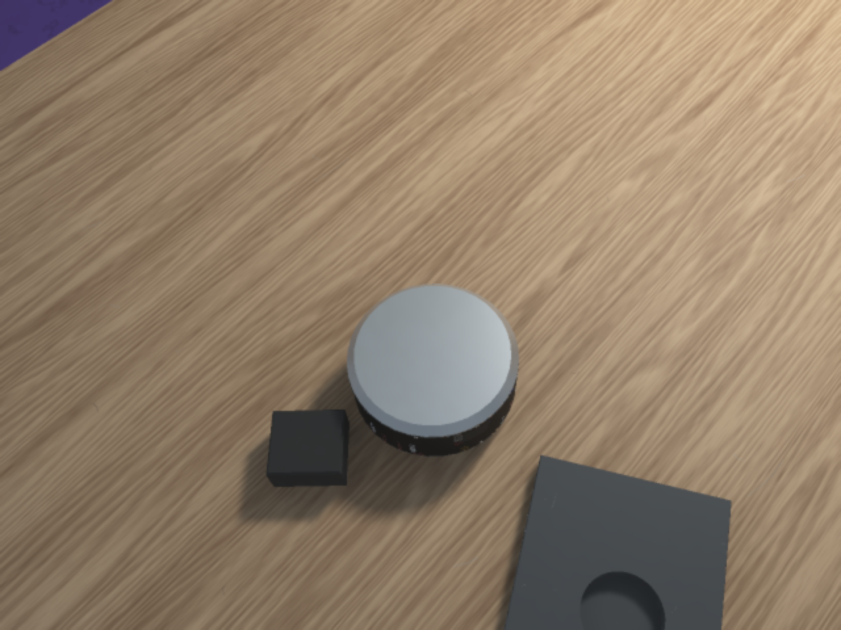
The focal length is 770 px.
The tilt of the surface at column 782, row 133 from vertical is 90 degrees.
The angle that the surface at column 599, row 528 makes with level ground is 0 degrees.
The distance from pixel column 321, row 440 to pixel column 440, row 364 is 6.9 centimetres.
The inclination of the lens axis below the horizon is 59 degrees.
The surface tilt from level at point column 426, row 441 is 88 degrees.
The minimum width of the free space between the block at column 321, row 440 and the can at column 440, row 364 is 0.7 centimetres.
